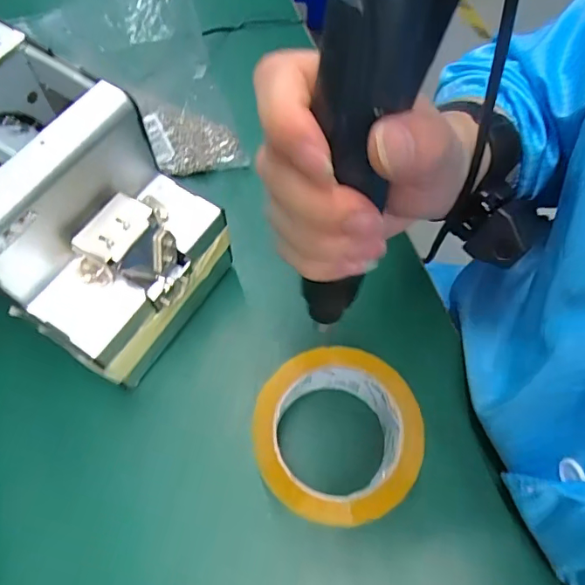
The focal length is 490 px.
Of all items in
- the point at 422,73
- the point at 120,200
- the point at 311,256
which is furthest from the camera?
the point at 120,200

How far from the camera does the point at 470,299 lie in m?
0.39

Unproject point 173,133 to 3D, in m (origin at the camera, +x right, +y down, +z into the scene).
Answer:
(-0.104, -0.139, 0.431)

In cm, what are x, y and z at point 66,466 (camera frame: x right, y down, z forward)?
(-15.3, 11.8, 33.5)

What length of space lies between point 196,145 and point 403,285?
0.716 feet

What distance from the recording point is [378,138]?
0.505ft

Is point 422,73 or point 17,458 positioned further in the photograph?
point 17,458

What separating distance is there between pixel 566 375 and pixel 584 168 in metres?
0.11

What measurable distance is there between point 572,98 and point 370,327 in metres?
0.20

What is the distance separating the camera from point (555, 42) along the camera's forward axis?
317 mm

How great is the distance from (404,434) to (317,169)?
191 millimetres

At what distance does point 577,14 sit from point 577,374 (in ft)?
0.73

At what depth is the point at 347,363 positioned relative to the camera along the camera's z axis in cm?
32.0

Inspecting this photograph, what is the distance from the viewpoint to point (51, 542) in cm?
31.9

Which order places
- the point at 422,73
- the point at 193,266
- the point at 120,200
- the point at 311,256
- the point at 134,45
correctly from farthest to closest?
the point at 134,45 → the point at 193,266 → the point at 120,200 → the point at 311,256 → the point at 422,73

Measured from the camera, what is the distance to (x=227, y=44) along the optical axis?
49.9 centimetres

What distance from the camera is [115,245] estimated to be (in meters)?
0.29

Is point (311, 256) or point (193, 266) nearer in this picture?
point (311, 256)

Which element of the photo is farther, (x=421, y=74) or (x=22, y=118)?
(x=22, y=118)

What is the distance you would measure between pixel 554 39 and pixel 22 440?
44.1 cm

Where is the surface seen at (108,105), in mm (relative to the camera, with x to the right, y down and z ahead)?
(-104, -106, 279)

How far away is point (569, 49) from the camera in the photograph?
30.8cm

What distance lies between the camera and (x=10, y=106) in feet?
1.04
